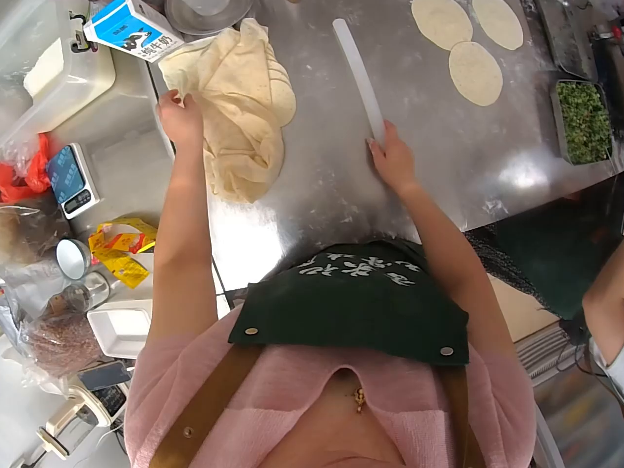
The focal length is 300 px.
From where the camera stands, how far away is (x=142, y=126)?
0.559 meters

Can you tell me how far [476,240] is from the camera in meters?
0.960

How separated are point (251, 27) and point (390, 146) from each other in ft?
1.106

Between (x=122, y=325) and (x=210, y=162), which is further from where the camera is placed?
(x=122, y=325)

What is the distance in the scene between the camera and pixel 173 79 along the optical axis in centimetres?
51.9

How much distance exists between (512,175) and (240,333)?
0.637 m

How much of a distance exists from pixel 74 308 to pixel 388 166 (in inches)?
32.14

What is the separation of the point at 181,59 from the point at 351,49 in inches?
13.40

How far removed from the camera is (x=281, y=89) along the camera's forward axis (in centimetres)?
51.6

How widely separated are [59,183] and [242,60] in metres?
0.560

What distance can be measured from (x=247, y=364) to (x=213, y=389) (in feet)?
0.123

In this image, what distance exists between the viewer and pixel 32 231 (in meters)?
0.520

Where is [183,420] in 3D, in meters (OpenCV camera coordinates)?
(-0.095, 0.153, 0.193)

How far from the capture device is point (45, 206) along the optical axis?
1.838 feet

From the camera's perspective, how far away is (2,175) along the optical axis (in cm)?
46.7

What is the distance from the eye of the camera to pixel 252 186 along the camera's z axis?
551 mm

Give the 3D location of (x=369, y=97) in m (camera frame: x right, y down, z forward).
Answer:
(0.117, -0.246, 0.507)

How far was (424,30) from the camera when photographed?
18.88 inches

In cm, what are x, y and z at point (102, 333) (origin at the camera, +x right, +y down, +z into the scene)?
(-55.7, 28.2, 64.3)
